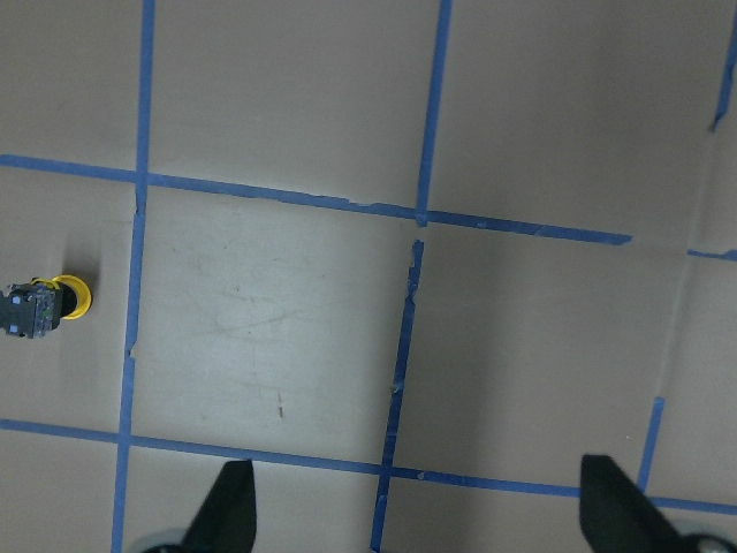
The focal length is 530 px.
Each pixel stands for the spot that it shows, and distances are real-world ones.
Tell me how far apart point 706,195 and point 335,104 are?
1.085ft

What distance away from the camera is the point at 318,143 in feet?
1.48

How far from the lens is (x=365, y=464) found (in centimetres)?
49.7

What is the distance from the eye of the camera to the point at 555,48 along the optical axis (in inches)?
17.48

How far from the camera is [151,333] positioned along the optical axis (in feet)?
1.56

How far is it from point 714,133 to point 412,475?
40.3 cm

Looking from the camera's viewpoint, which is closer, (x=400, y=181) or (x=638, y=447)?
(x=400, y=181)

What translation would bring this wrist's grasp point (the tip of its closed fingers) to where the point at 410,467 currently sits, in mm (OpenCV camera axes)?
(24, 118, 338)

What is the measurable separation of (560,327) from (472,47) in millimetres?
253

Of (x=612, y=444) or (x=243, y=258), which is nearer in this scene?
(x=243, y=258)

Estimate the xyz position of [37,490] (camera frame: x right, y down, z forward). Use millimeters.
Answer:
(-312, 197, 496)

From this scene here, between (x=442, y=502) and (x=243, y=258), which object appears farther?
(x=442, y=502)

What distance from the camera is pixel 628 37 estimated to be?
443 millimetres

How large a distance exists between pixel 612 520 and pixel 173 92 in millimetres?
442

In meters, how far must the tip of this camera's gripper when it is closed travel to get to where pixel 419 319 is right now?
0.32

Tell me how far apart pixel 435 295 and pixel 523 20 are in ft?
0.79

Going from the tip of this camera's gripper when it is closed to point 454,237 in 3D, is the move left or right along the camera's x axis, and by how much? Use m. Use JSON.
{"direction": "right", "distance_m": 0.060}

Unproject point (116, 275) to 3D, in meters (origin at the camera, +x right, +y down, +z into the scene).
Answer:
(-0.223, -0.002, 0.467)

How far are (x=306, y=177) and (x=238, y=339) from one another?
6.11 inches

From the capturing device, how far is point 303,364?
0.48 metres

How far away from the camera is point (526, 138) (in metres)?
0.46

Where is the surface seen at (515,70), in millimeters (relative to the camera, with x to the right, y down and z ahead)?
(120, -174, 446)

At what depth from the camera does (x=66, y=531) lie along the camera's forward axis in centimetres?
50.3

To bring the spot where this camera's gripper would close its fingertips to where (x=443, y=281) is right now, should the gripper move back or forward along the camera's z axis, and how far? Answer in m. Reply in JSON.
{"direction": "forward", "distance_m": 0.312}

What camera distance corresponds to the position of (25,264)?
465 mm
